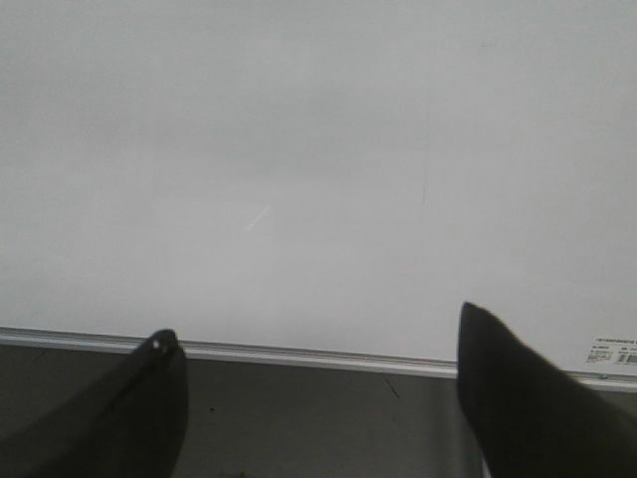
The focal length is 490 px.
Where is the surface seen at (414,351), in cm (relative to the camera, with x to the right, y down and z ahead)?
(8.0, 9.9, 39.6)

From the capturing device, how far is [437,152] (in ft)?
1.009

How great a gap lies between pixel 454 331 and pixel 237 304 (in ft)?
0.558

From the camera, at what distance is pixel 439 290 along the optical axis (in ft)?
1.191

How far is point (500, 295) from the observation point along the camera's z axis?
0.365 meters

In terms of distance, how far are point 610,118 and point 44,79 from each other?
33.6 centimetres

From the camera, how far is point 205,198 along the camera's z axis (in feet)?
1.083

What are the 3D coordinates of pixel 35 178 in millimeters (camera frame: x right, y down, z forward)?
(-185, -32, 327)

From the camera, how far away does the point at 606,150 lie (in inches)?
11.98

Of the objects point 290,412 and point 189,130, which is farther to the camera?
point 290,412

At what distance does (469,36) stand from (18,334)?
39.8 cm

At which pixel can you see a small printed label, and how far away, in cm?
(612, 350), 38.9 cm

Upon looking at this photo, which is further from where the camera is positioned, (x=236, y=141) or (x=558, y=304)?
(x=558, y=304)

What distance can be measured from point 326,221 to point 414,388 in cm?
83.7

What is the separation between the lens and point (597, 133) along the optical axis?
29.9cm

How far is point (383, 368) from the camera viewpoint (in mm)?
401

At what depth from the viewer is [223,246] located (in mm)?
349
